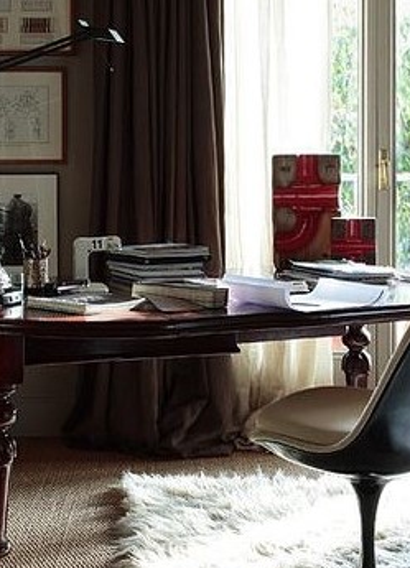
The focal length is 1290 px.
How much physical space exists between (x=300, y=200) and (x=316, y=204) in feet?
0.18

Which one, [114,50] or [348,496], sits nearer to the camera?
[348,496]

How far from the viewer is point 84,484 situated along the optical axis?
442 cm

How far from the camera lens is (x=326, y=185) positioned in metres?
4.12

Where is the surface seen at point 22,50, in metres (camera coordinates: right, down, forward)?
(-0.71, -0.91, 4.93)

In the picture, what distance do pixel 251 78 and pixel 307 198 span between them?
1.02 m

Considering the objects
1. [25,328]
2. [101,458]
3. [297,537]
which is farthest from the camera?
[101,458]

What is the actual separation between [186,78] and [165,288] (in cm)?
170

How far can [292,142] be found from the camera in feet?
16.4

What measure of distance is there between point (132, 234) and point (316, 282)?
51.0 inches

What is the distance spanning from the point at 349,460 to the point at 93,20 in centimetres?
257

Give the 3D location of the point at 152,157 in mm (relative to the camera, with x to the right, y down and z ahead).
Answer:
(-200, -481, 4879)

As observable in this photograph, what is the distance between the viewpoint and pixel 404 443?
2926mm

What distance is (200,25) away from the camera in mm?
4841

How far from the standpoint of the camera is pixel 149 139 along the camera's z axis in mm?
4860

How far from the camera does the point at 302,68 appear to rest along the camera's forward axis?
4962mm

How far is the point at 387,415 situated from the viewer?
2881mm

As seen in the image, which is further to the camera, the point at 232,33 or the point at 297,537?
the point at 232,33

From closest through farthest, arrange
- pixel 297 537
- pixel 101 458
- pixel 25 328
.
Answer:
pixel 25 328
pixel 297 537
pixel 101 458

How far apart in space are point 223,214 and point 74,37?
1.59m

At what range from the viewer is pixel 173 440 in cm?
485

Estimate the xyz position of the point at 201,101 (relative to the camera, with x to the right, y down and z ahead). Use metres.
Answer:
(-0.01, -0.69, 4.87)
